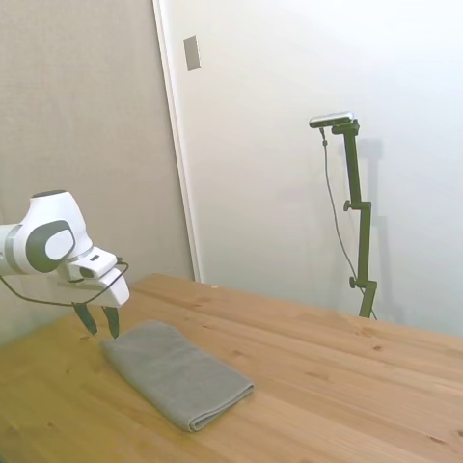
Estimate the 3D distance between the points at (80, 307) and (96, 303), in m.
0.07
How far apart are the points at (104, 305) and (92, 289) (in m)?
0.04
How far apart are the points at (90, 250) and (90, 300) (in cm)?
11.2
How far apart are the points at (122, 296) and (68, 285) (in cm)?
14.0
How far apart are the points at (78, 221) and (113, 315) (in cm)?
22.1
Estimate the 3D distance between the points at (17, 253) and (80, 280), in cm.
16.2
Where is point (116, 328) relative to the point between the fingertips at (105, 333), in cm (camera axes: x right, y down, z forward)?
3.1, -1.8, -2.9
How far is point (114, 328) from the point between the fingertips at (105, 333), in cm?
5.0
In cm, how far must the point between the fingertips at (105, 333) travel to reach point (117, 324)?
5.1
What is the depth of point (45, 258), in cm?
64.7
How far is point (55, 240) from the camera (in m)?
0.67
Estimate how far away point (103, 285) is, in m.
0.74
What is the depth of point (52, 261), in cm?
65.8
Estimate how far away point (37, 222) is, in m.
0.66
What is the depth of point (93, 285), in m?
0.77
